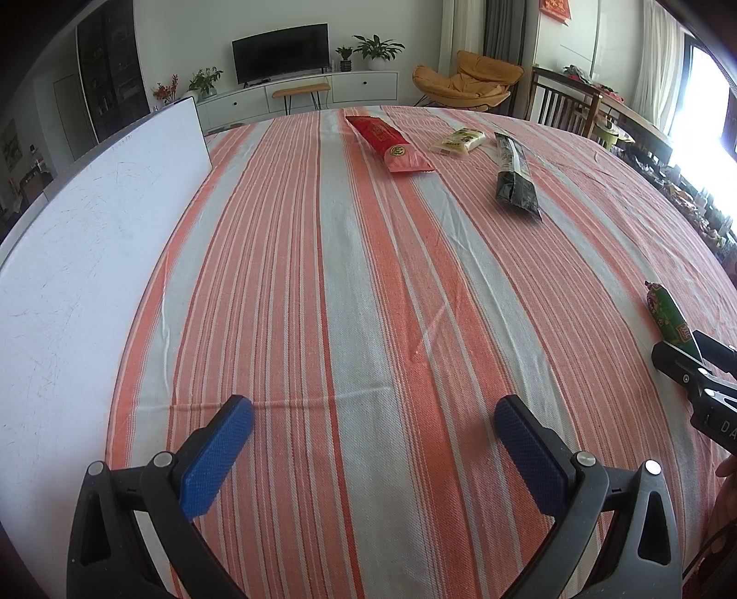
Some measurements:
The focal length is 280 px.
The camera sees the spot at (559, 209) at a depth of 0.213 meters.
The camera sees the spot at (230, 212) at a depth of 0.204 meters.
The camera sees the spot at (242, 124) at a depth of 1.949 meters.
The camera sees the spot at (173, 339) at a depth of 0.133 meters.
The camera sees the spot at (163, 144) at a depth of 0.156 meters.
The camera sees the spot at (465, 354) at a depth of 0.128 meters.
